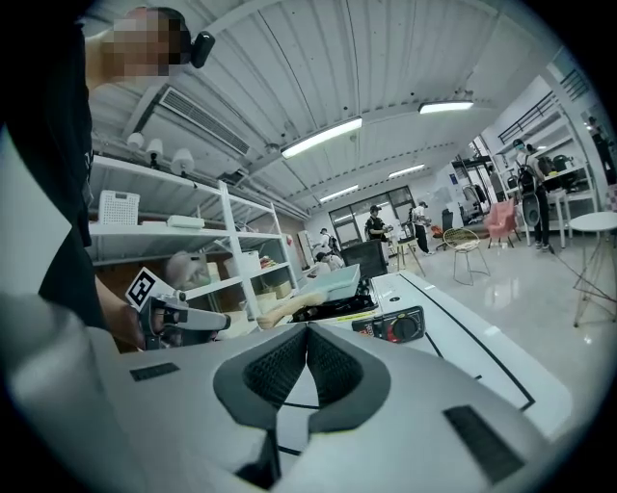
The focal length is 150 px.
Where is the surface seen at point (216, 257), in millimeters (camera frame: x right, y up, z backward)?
(-1118, -129, -1578)

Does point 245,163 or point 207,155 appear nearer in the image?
point 207,155

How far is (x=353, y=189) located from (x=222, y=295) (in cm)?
438.6

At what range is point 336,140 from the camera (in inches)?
90.92

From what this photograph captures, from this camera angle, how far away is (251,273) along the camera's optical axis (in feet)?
4.409

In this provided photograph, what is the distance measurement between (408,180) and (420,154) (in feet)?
4.045

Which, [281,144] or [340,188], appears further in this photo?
[340,188]

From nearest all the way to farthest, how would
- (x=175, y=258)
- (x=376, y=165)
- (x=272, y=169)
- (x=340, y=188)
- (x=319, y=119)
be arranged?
(x=175, y=258) → (x=319, y=119) → (x=272, y=169) → (x=376, y=165) → (x=340, y=188)

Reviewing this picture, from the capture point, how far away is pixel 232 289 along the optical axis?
162.5cm

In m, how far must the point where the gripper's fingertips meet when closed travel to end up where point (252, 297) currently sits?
1.250

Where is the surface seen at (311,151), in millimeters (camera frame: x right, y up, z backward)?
(52, 1819, -2478)

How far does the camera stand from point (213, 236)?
3.460 ft

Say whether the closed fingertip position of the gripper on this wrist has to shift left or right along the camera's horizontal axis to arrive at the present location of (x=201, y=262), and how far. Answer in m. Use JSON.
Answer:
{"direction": "left", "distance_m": 0.748}

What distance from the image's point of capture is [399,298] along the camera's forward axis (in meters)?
0.264

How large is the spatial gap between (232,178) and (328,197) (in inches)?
117.01

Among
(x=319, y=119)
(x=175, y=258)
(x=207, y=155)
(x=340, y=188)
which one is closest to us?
(x=175, y=258)

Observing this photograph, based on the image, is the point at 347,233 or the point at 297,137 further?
the point at 347,233

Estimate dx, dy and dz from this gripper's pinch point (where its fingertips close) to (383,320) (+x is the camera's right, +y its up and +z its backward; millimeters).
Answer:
(140, -79, -123)

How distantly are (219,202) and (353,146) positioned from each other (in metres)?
2.761

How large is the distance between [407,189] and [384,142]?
2.438 metres

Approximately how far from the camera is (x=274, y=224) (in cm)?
213.6

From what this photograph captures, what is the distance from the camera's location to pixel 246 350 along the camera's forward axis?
62 mm

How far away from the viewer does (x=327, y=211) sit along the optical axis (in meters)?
4.732

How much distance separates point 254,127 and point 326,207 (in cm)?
347.6

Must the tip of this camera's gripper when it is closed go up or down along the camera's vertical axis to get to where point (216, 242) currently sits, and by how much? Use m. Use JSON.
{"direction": "up", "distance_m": 0.098}

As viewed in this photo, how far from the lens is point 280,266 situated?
1834mm

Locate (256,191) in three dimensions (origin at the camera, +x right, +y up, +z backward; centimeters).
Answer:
(-102.1, 109.3, -264.7)
